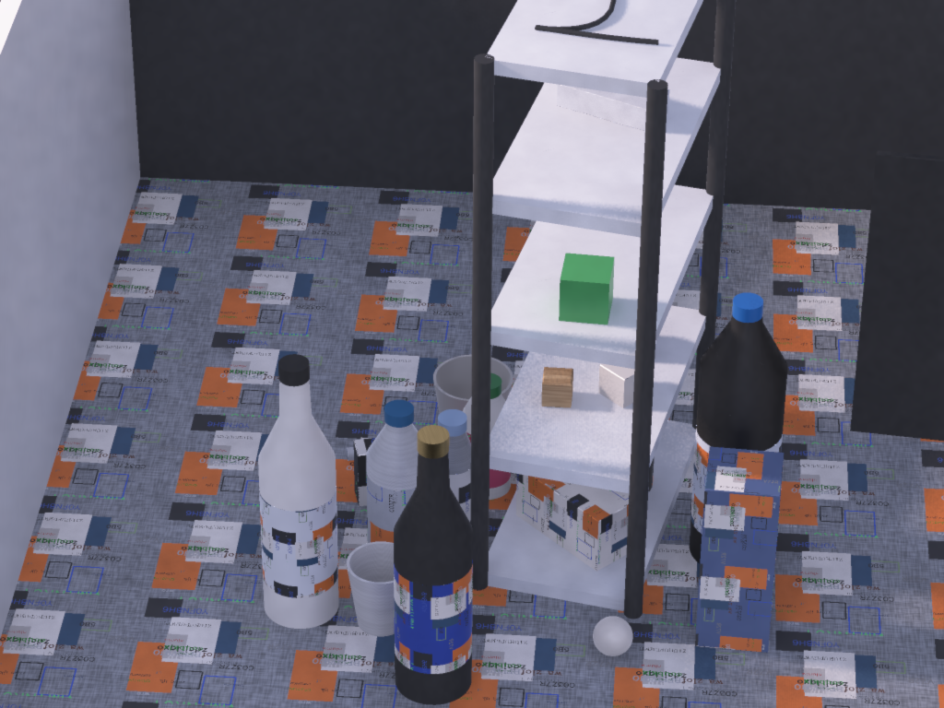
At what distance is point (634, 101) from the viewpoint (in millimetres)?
3064

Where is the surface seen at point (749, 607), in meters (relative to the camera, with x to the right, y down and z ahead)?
(0.274, 0.251, 3.118)

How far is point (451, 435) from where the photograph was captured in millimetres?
3227

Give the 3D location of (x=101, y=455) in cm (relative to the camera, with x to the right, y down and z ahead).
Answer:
(-40.1, 11.0, 340.9)

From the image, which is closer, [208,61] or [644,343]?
[644,343]

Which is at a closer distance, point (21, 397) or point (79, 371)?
point (21, 397)

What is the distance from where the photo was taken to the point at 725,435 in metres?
3.151

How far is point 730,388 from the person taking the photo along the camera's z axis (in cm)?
311.8

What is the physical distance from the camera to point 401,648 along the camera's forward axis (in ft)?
10.037

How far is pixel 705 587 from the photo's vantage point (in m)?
3.110

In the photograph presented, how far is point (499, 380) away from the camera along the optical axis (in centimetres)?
329.4

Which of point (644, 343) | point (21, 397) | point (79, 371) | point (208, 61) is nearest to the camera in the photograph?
point (644, 343)

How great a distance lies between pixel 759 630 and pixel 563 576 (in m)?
0.216

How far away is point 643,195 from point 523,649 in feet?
1.693

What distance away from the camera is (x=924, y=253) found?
10.183ft

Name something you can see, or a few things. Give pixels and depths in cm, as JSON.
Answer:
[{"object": "box", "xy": [738, 548], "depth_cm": 307.7}, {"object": "block", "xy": [557, 387], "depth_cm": 318.9}]

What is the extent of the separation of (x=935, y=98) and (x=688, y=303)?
15.43 inches

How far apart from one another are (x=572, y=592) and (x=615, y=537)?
2.86 inches
